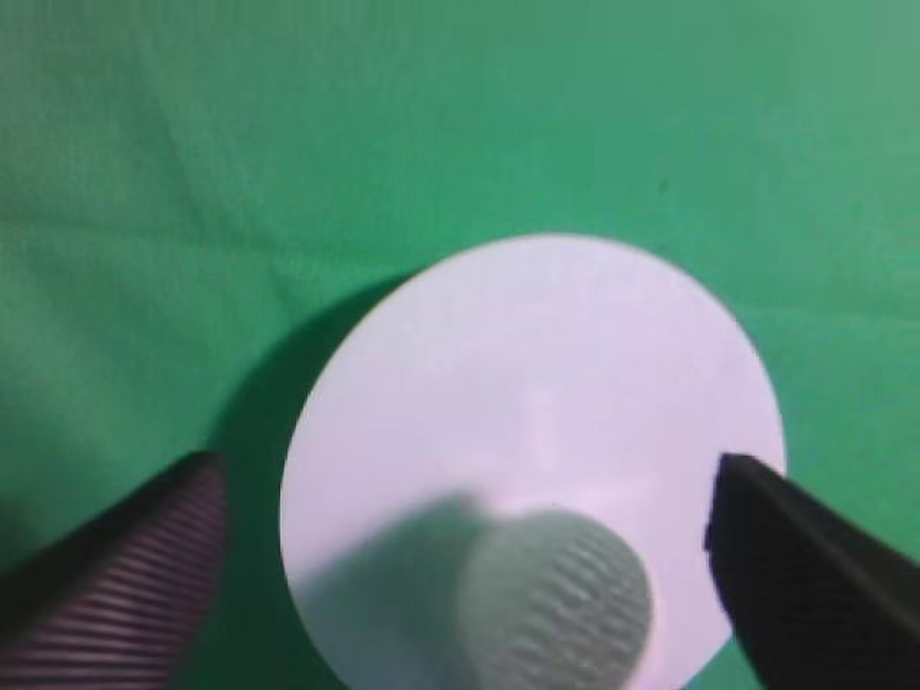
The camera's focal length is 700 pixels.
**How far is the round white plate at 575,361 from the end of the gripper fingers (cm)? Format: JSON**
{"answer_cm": 5.5}

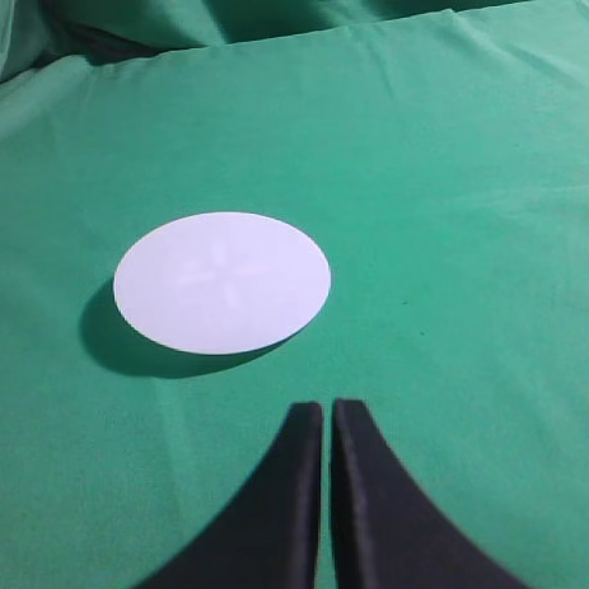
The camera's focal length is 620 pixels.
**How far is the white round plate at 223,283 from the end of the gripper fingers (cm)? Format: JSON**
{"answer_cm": 23.0}

